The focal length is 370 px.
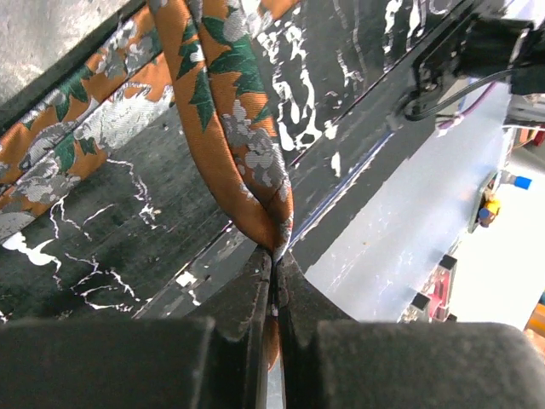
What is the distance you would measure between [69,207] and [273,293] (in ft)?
0.413

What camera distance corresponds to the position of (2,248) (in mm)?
162

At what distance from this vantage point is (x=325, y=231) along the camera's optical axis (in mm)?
359

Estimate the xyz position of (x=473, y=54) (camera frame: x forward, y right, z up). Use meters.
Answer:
(0.387, 0.215, 0.160)

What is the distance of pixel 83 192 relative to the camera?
7.00 inches

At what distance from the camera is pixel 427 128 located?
44.0 cm

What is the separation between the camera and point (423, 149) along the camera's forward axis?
0.457 meters

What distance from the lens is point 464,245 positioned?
0.836 metres

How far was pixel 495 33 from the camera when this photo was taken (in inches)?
14.65

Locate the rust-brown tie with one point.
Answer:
(239, 111)

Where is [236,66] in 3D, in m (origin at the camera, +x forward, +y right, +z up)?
(0.114, -0.011, 0.043)

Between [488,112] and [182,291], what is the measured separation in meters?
0.578

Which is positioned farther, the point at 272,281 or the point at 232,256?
the point at 232,256

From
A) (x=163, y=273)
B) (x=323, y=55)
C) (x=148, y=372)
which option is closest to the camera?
(x=148, y=372)

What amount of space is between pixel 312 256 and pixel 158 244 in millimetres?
176

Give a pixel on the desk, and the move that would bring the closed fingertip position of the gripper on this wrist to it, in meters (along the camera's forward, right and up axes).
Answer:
(120, 196), offset (0.044, -0.079, 0.023)

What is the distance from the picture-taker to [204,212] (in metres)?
0.239

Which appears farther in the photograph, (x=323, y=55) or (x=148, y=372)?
(x=323, y=55)

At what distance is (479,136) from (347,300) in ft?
1.211
